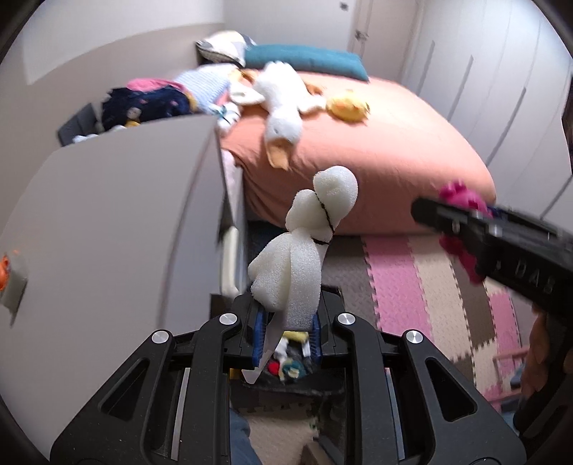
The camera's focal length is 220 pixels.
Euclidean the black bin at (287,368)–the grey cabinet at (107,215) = 74.3 centimeters
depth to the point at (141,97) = 43.6 centimeters
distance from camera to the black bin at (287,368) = 67.8 centimeters
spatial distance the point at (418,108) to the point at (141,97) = 172.1 centimeters
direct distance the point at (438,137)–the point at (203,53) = 175.5 centimeters
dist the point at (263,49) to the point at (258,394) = 224.0 centimeters
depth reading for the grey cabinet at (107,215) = 19.0 centimeters
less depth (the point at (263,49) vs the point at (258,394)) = The point at (258,394)
